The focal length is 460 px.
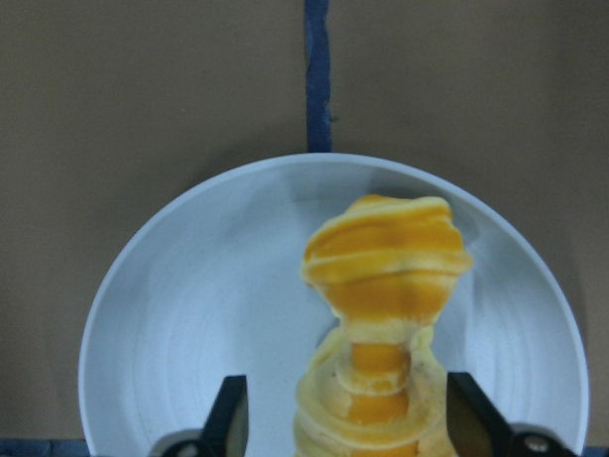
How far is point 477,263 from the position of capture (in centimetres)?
19.2

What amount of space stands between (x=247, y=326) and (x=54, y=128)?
12.1cm

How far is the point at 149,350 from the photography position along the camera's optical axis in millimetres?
205

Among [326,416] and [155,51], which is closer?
[326,416]

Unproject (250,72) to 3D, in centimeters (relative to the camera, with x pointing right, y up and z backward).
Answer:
(-2.2, 6.4, -19.1)

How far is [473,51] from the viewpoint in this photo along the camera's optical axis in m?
0.181

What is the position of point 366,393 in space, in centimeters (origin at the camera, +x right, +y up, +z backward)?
(2.1, -5.5, -15.4)

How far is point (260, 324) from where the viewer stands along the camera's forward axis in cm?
20.6

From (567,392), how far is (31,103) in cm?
25.1

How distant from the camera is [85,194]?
0.676 feet

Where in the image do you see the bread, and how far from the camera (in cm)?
(384, 288), 14.9 cm

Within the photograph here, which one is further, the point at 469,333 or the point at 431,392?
the point at 469,333

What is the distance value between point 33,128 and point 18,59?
0.096 feet

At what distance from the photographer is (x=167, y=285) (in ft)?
0.652

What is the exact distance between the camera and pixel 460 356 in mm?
199

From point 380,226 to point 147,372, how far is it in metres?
0.127

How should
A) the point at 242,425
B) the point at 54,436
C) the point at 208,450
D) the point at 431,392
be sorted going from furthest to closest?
the point at 54,436
the point at 431,392
the point at 242,425
the point at 208,450

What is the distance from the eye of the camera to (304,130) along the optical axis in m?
0.193
